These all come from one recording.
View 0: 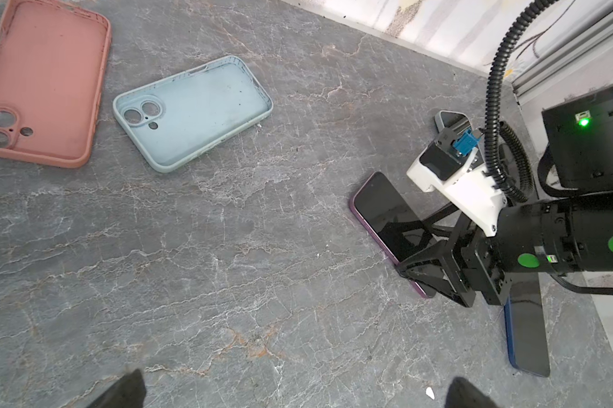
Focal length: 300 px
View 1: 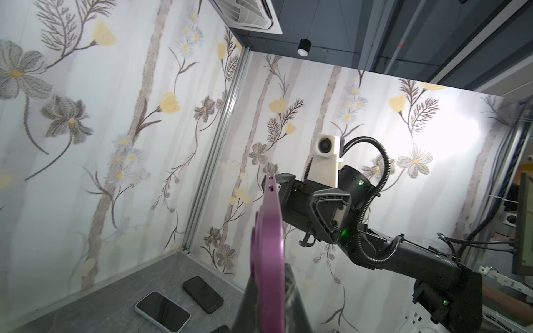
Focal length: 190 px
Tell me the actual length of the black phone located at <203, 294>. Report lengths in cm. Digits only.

15.0

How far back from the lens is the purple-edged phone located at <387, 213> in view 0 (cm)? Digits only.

36.8

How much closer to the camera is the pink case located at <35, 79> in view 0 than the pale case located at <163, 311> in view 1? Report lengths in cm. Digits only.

29.5

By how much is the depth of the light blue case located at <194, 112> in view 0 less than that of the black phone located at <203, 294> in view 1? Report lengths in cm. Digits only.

34.8

